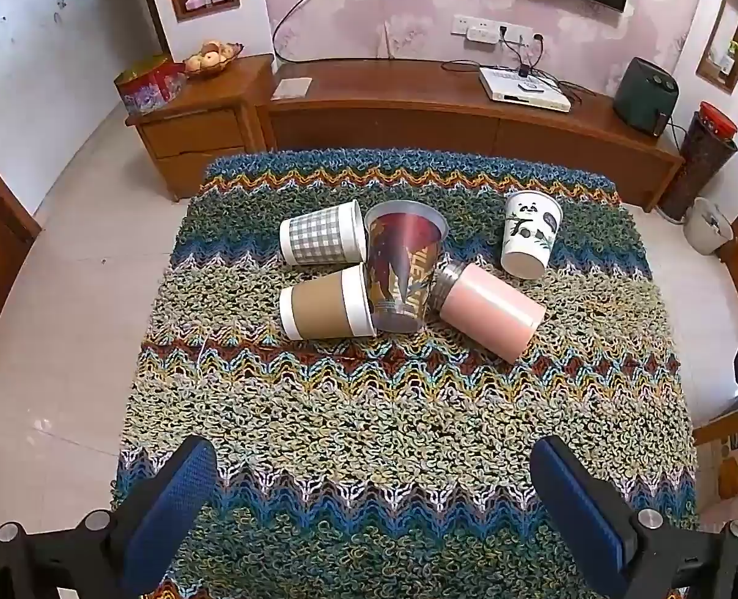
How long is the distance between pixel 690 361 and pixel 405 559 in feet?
4.618

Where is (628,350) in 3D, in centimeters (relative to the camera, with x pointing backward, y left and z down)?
(-36.1, -30.2, 5.3)

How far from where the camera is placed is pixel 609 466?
0.975 ft

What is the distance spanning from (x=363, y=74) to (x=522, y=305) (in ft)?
4.357

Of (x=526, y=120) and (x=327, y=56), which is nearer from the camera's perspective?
(x=526, y=120)

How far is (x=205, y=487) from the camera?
0.095 m

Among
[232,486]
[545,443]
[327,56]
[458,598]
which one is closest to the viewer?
[545,443]

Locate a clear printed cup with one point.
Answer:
(402, 264)

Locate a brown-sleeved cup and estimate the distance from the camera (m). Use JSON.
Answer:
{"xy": [324, 304], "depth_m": 0.337}

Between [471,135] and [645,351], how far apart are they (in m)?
1.114

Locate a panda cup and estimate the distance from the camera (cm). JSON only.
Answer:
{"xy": [530, 235], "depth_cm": 37.6}

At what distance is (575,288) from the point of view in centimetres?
40.6

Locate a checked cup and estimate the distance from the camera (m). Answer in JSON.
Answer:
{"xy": [320, 235], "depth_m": 0.384}

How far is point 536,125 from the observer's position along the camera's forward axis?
1168 millimetres

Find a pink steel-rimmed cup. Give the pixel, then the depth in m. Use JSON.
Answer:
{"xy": [487, 310], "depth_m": 0.331}

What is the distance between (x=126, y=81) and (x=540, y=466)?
1.454 m

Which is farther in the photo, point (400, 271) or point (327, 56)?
point (327, 56)

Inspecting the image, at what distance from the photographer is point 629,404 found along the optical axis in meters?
0.329

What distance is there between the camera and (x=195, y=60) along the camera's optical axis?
1.063 meters

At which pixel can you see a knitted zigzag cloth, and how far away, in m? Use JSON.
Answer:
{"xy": [405, 429], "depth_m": 0.331}

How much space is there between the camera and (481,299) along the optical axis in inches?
13.15

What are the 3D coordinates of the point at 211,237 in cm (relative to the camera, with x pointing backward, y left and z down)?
(-46.3, 20.6, -8.5)

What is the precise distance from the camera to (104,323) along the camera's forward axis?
1.163 m
